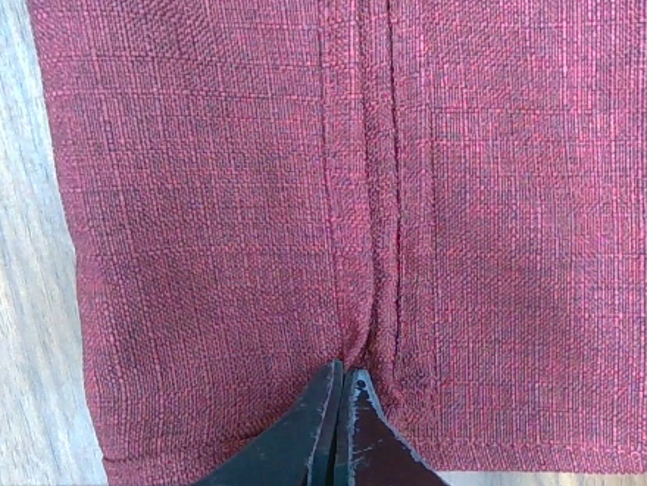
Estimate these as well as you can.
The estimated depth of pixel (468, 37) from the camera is 0.13 metres.
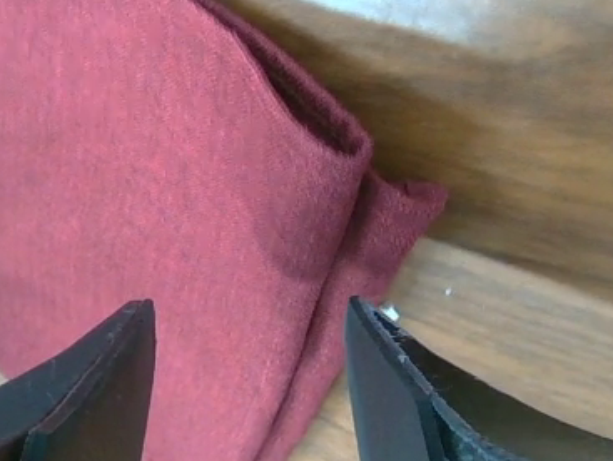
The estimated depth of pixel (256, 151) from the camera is 0.18 metres.
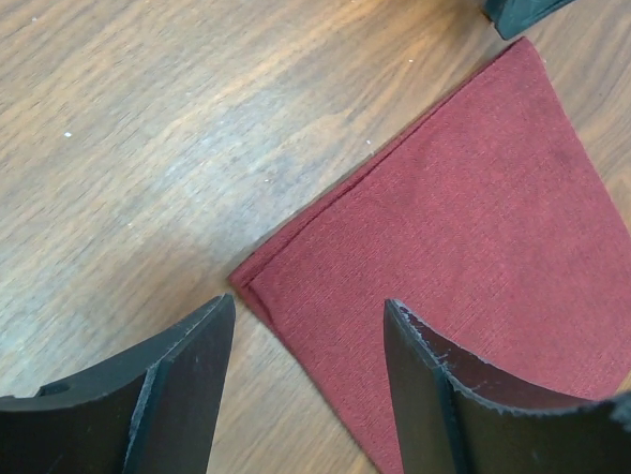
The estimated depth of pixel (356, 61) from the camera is 0.25 metres.
